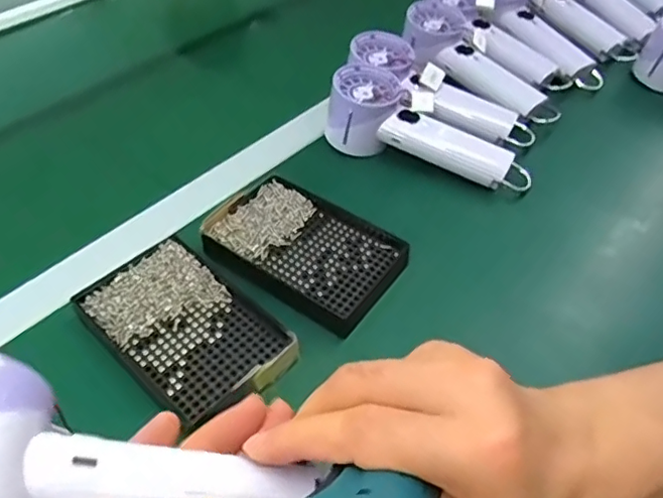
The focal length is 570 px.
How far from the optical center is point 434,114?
0.530 metres

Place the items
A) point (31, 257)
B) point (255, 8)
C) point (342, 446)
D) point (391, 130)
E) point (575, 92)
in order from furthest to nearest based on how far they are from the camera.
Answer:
point (255, 8), point (31, 257), point (575, 92), point (391, 130), point (342, 446)

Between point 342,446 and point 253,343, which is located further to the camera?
point 253,343

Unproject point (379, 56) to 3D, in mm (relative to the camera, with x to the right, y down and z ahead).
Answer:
(48, -191, 565)

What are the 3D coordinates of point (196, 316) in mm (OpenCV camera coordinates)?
(-93, 46, 394)

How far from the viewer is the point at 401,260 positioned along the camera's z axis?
44.0 cm

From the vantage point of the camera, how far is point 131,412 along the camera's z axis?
401mm

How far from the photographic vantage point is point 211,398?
353 mm

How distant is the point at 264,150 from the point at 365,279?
0.625ft

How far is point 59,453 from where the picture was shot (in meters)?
0.195

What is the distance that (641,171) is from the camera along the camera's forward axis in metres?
0.515

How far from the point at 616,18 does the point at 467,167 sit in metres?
0.370

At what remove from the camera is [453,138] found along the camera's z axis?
50.4cm

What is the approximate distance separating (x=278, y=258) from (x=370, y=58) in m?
0.249

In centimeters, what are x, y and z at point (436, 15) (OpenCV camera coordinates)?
(11.5, -25.6, 62.3)

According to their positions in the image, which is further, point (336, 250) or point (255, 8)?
point (255, 8)

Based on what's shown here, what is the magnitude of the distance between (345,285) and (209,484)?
21.6 centimetres

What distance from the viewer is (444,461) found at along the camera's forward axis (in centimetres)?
19.9

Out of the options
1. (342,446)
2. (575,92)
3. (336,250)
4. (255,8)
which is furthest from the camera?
(255,8)

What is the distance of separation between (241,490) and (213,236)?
0.798 ft

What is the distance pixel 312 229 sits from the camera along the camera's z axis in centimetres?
45.4

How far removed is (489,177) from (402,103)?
0.114m

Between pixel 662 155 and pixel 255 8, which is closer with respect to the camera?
pixel 662 155
